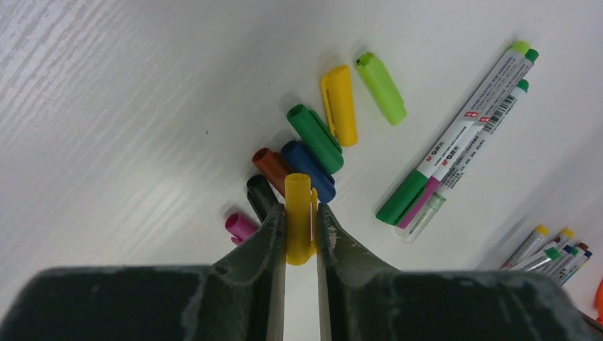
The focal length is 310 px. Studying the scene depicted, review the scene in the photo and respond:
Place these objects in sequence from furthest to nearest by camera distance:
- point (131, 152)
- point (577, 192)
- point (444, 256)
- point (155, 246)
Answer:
point (577, 192), point (444, 256), point (155, 246), point (131, 152)

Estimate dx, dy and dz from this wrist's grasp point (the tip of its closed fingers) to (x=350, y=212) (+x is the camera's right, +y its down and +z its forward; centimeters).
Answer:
(3.1, 0.8, 5.1)

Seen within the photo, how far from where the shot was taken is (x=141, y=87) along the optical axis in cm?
12.5

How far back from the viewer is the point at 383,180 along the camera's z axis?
0.198m

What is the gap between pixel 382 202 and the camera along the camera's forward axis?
0.206 m

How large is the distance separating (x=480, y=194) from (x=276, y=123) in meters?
0.183

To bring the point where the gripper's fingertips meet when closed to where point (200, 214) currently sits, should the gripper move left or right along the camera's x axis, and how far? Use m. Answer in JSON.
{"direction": "left", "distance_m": 0.053}

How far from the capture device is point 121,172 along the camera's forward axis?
13.7 cm

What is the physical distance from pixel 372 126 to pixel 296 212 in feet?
0.249

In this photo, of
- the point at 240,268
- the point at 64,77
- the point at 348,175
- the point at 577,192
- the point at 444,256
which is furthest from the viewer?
the point at 577,192

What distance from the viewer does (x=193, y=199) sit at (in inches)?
6.11

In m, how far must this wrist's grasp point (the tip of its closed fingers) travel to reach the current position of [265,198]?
0.023

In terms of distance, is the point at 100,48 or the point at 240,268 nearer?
the point at 240,268

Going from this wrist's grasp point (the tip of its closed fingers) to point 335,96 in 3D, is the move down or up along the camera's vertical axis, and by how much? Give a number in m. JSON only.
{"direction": "up", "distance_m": 0.056}

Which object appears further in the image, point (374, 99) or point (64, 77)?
point (374, 99)

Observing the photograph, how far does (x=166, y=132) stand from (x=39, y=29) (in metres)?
0.054

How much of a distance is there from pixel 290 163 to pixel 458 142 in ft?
0.372

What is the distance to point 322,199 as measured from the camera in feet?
0.572

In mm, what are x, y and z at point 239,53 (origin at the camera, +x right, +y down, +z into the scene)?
(-29, -52, 134)

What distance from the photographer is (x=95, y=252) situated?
0.148m

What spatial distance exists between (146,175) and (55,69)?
0.172 ft

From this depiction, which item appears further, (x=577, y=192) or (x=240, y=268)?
(x=577, y=192)

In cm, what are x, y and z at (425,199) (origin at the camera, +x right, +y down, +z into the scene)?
(8.1, 1.9, 20.8)

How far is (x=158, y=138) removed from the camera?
13.6cm

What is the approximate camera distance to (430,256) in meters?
0.256

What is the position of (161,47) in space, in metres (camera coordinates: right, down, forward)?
(-0.058, -0.050, 0.122)

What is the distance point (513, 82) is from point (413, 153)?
7.5cm
